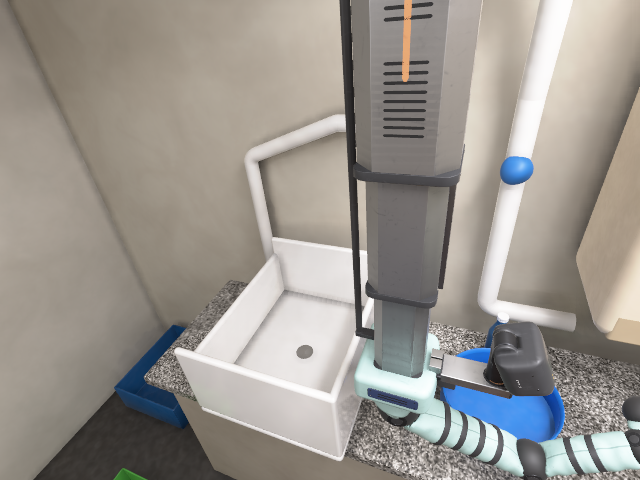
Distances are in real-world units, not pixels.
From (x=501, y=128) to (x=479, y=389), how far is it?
0.822m

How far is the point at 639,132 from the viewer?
2.966 feet

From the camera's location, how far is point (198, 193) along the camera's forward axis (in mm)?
1836

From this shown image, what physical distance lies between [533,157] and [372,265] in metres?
0.852

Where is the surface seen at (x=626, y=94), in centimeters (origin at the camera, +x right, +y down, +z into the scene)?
(84.8, -40.3, 99.6)

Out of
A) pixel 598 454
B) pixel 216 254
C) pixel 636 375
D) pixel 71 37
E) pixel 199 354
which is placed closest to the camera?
pixel 598 454

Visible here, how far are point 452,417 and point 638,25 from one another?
43.31 inches

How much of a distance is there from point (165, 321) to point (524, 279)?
2.410 meters

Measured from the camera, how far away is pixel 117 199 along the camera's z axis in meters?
2.115

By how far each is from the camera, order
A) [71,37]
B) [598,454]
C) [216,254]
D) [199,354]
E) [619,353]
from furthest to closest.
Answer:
[216,254]
[71,37]
[619,353]
[199,354]
[598,454]

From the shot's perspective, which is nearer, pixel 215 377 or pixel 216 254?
pixel 215 377

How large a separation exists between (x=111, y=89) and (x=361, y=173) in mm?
1653

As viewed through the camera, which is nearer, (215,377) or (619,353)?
(215,377)

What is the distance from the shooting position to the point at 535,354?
651 mm

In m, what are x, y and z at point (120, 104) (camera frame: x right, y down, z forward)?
(-0.944, -0.641, 1.703)

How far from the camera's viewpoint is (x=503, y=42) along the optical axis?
40.71 inches

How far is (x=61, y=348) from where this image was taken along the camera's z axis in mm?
2060

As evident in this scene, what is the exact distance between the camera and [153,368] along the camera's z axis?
1.495 m

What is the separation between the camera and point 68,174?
1964mm

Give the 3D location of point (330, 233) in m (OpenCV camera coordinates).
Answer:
(0.048, -0.030, 1.658)

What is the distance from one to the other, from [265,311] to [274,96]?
36.03 inches

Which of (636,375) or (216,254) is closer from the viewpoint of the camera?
(636,375)

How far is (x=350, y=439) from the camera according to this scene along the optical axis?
1.183 m
